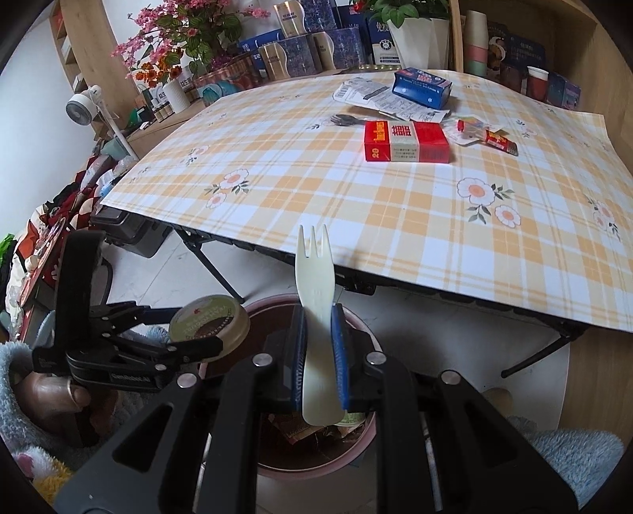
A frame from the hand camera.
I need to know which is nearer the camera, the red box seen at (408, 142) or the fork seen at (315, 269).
the fork

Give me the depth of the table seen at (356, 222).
19.2 centimeters

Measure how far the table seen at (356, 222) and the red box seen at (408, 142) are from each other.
10.3 centimeters

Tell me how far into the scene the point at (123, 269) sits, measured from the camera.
104.4 centimeters

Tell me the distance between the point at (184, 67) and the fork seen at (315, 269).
143.2 centimeters

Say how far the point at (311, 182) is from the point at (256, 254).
67.8 centimeters

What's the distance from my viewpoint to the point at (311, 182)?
23.6 centimeters

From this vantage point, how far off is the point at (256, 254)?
87.5 centimeters

